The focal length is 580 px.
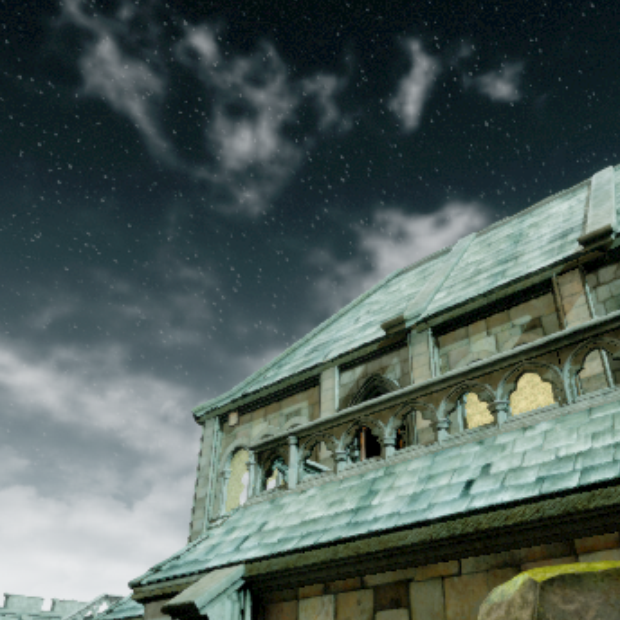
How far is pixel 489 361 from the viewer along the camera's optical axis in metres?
8.27

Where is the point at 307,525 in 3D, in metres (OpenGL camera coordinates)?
(-0.02, -3.18, -8.18)

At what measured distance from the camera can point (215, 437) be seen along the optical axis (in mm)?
15935

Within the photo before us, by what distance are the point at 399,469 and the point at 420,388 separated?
1.42m

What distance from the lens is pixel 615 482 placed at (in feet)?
17.0

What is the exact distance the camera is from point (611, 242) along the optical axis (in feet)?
33.7

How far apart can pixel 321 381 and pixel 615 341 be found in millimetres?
7899

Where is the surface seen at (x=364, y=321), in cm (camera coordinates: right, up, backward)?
(167, -42, -1669)

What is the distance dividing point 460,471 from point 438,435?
1.19m

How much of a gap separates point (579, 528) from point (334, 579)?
3.32 m

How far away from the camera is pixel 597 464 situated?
5642mm

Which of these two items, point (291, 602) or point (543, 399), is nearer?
point (291, 602)

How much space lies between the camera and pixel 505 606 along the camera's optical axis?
3539mm

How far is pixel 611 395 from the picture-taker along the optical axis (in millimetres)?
6860

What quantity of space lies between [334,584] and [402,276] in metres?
13.6

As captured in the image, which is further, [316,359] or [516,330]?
[316,359]

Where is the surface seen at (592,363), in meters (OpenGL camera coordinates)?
(4.96, -0.94, -9.51)

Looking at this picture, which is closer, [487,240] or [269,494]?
[269,494]

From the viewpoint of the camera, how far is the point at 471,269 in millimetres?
14715

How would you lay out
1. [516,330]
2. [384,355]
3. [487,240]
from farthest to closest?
[487,240] → [384,355] → [516,330]

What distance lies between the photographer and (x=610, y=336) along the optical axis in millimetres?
7306

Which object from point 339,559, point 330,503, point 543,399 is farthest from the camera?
point 543,399

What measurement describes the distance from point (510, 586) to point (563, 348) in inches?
189
